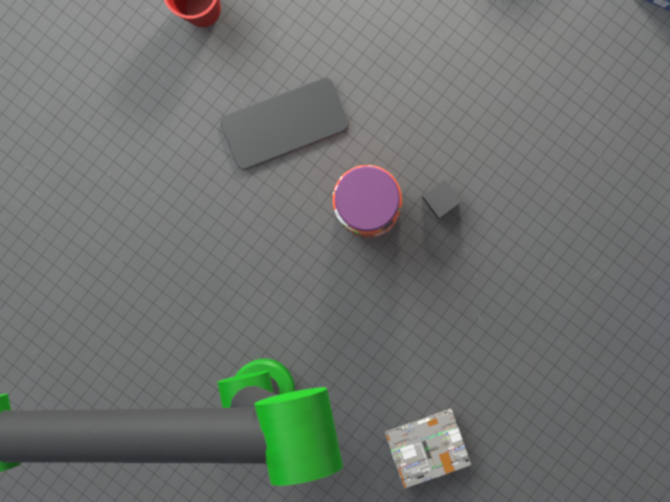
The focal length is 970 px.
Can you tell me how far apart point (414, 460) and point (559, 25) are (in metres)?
0.568

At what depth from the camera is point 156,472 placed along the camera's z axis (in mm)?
1207

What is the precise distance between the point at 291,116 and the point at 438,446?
0.442 m

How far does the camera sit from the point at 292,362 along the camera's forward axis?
1203 mm

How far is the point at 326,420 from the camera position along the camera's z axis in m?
0.734

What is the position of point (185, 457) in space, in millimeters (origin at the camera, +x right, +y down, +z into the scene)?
(-117, 162, 762)

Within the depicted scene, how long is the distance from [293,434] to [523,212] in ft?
1.880

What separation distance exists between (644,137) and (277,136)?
45.6 cm

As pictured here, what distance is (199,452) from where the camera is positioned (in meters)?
0.756

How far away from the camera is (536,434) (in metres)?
1.187

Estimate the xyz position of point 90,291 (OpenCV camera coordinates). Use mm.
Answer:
(-304, 50, 1216)

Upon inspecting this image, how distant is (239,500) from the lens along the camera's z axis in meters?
1.201

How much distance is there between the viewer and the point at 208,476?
1.204 metres

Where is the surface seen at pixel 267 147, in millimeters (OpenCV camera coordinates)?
(-84, -128, 1203)

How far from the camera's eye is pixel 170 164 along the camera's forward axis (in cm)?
121.6

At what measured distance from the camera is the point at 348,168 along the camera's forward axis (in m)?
1.206
